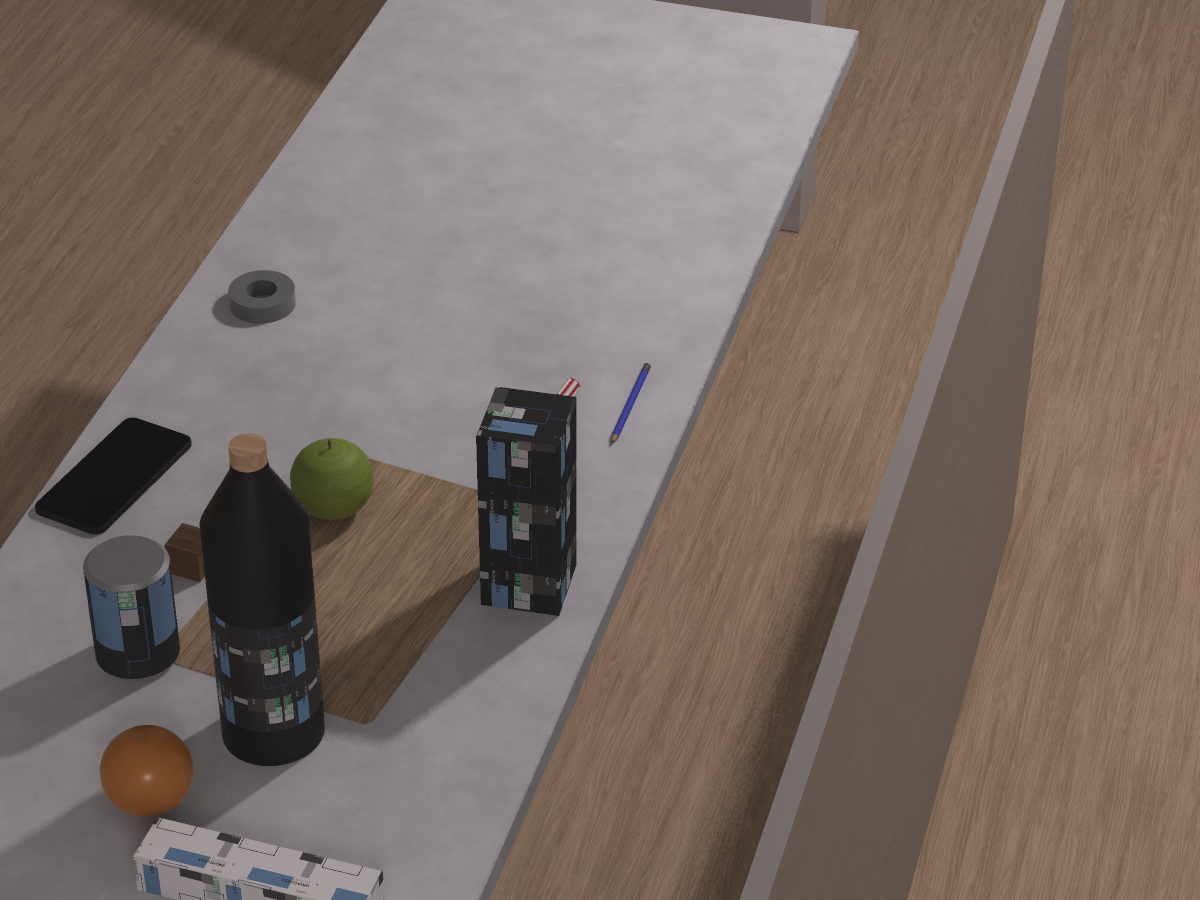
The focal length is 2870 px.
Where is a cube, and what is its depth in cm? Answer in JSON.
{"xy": [186, 553], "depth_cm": 259.9}
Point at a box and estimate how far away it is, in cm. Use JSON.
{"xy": [527, 500], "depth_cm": 250.4}
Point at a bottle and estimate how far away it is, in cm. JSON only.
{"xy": [262, 611], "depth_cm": 232.0}
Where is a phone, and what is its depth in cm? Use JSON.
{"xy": [113, 475], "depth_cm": 272.3}
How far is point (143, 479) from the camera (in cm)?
271.9
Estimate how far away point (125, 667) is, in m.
2.496
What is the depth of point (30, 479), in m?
3.855
